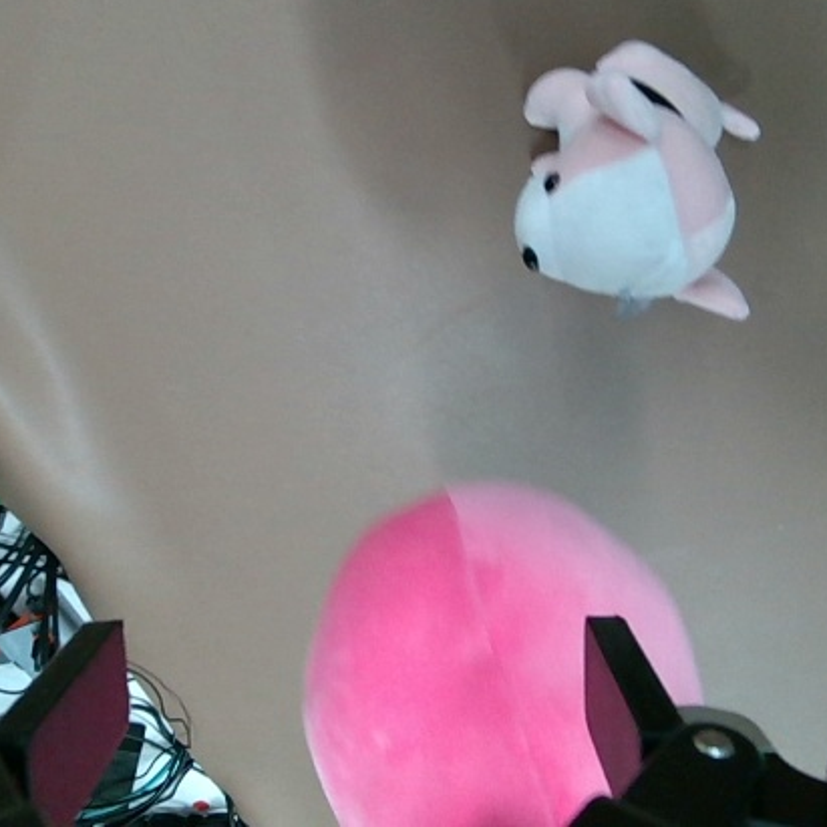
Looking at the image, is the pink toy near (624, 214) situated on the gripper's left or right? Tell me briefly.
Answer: From what I can see, right.
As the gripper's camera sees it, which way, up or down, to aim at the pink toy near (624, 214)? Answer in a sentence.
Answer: It's up.
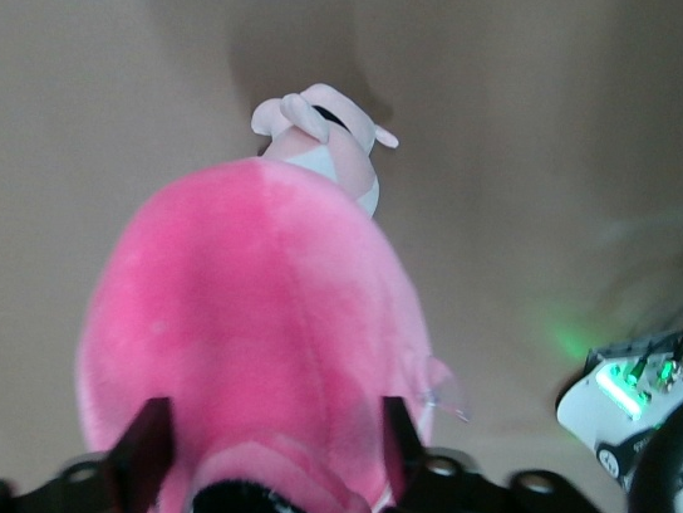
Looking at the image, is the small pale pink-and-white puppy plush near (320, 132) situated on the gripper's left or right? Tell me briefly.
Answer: From what I can see, right.
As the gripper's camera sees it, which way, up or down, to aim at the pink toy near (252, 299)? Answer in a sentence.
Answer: It's up.
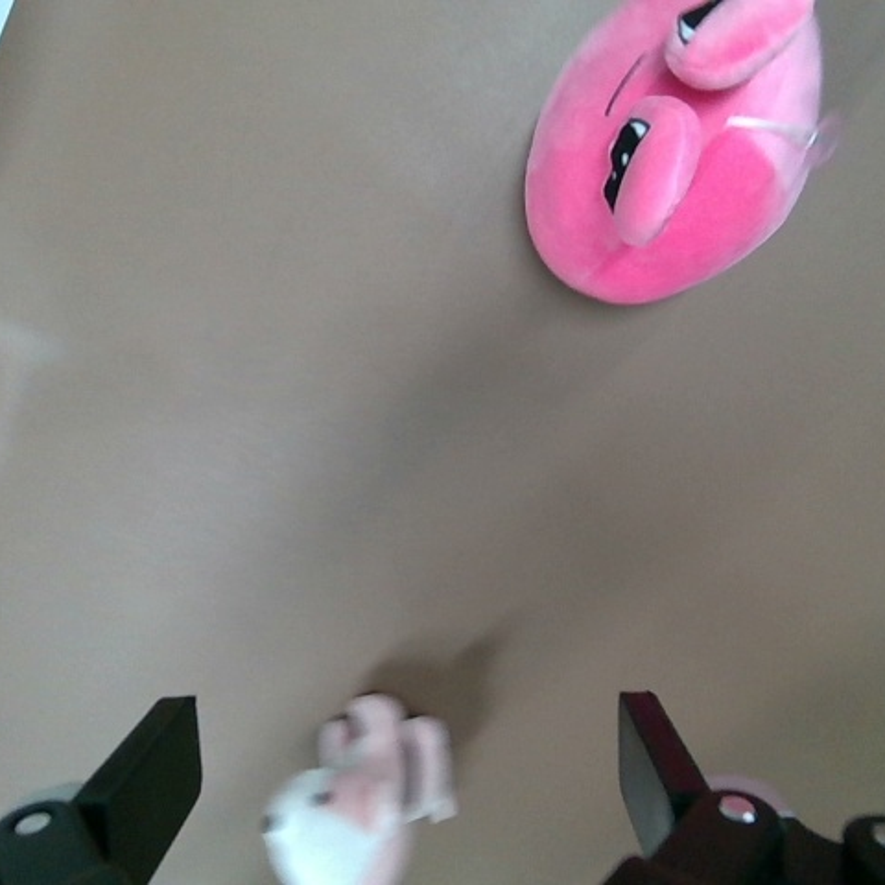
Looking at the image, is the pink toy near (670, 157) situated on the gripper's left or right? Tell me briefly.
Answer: From what I can see, right.
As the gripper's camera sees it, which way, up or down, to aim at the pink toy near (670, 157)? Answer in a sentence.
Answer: It's up.
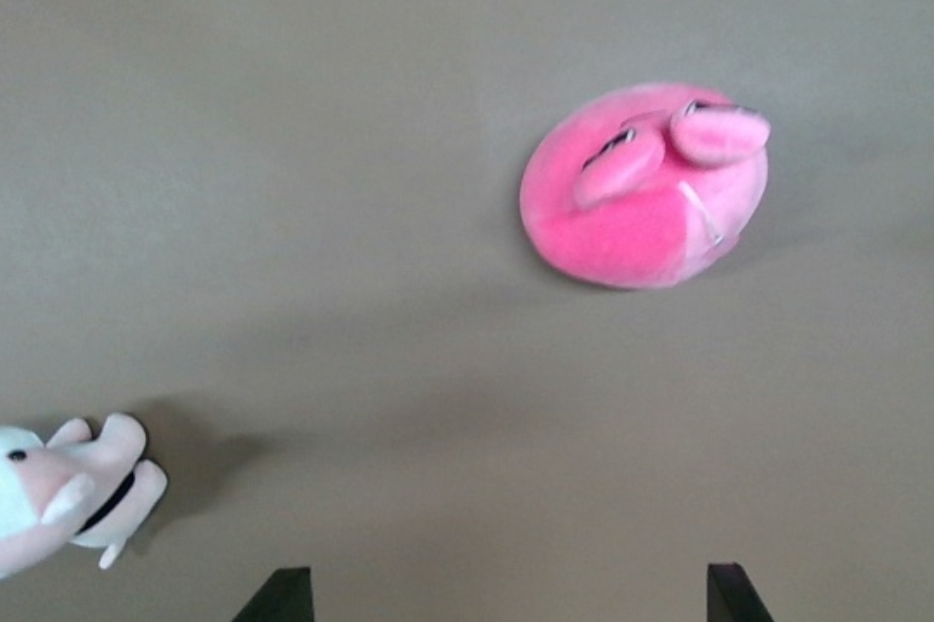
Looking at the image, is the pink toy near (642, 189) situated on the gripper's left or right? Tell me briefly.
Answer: From what I can see, right.
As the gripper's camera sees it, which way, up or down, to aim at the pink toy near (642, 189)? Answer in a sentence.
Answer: It's up.
